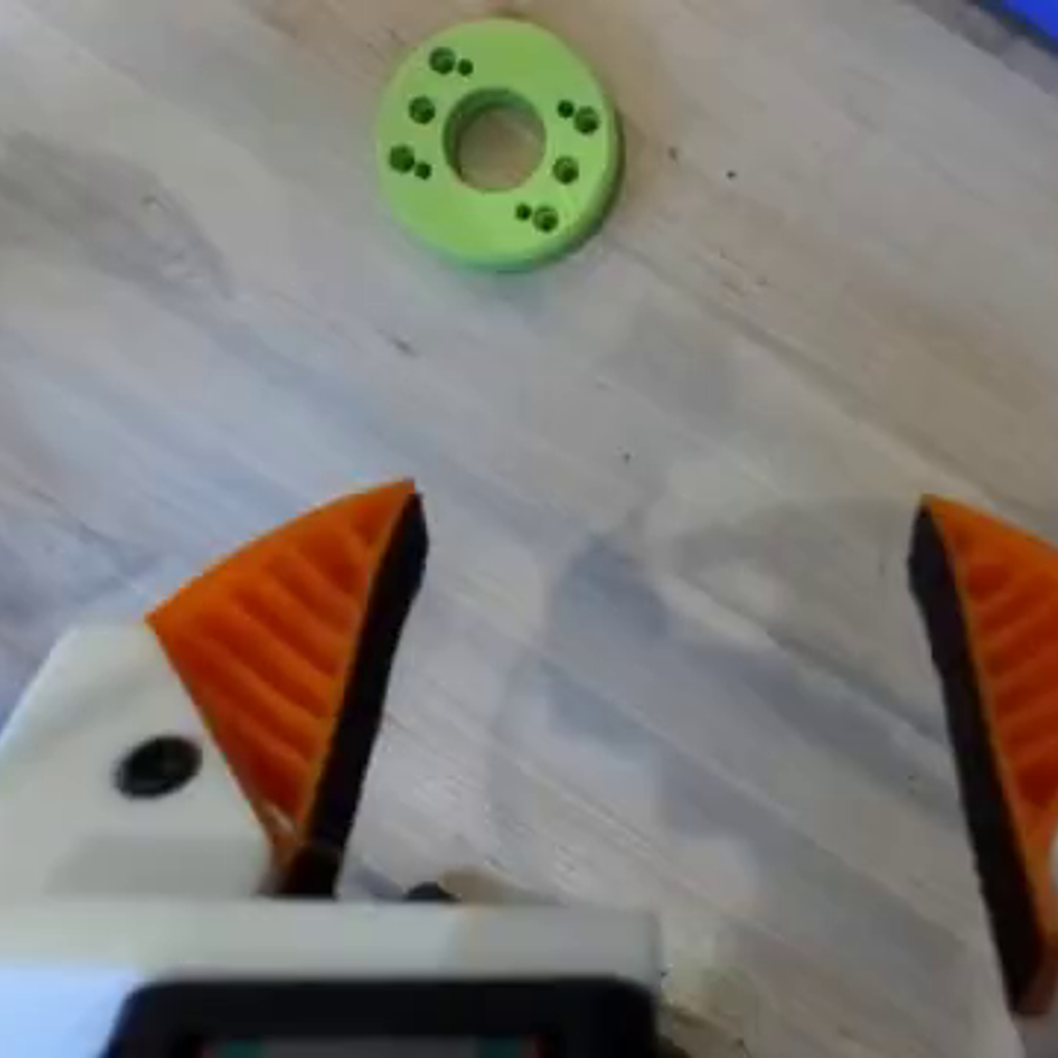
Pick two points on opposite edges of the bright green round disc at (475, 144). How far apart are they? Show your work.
Physical size ≈ 8.9 cm
Edges: (377, 144), (618, 144)
Apparent size = 618 - 377 = 241 px
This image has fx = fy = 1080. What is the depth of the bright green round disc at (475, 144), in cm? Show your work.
Distance from the camera = focal length * physical size / apparent size = 1080 * 8.9 / 241 = 39.9 cm
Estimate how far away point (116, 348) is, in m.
0.421
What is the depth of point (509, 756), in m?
0.418
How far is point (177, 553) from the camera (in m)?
0.423
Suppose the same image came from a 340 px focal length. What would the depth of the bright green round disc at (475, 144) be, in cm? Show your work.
Distance from the camera = focal length * physical size / apparent size = 340 * 8.9 / 241 = 12.6 cm
